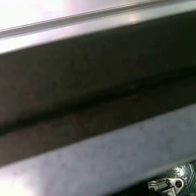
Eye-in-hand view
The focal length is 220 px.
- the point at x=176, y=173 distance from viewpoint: 171 mm.
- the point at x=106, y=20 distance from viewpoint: 205 mm.
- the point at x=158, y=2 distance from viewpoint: 212 mm.
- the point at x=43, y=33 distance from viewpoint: 200 mm.
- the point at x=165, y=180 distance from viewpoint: 167 mm.
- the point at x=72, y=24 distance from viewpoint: 203 mm.
